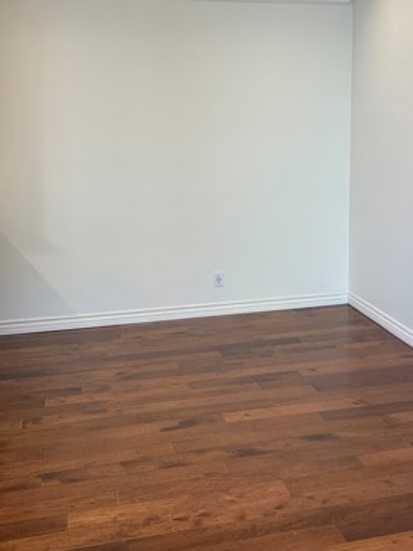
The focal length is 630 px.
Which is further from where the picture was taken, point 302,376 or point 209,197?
point 209,197

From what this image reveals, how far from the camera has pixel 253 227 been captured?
486 centimetres

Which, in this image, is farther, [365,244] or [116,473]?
[365,244]

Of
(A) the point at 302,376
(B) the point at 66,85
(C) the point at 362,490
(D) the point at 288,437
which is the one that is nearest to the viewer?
(C) the point at 362,490

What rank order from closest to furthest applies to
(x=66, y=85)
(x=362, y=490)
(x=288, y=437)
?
(x=362, y=490) → (x=288, y=437) → (x=66, y=85)

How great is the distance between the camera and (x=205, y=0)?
176 inches

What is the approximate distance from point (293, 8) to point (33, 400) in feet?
10.7

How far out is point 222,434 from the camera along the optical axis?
9.83ft

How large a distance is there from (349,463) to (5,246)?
294 cm

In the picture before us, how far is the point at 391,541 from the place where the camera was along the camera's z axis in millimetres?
2160

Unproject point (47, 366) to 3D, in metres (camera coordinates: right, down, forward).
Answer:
(-0.97, 0.56, 3.99)

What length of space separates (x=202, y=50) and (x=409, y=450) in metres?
3.14

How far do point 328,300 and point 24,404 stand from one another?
103 inches

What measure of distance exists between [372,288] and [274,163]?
1.21 m

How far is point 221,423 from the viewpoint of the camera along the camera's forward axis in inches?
122

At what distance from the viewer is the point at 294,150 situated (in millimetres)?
4799

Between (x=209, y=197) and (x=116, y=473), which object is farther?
(x=209, y=197)

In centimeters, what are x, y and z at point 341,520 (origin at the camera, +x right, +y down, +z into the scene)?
(50, 90, 229)

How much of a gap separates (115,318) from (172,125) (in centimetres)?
149

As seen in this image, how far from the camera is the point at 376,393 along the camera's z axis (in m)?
3.38

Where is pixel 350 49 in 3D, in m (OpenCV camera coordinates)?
(1.10, -1.74, 4.71)

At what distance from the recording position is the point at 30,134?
175 inches

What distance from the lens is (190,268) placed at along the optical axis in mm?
4839
